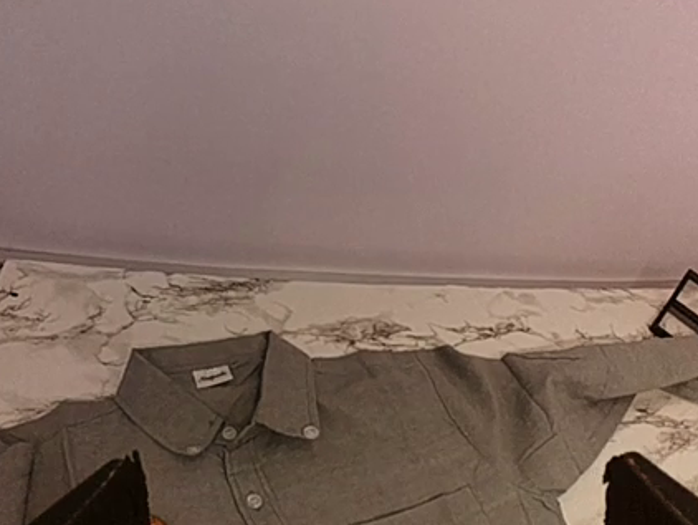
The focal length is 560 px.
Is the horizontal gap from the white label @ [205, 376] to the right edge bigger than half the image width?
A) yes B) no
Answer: A) yes
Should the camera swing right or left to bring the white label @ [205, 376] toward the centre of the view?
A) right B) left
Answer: B) left
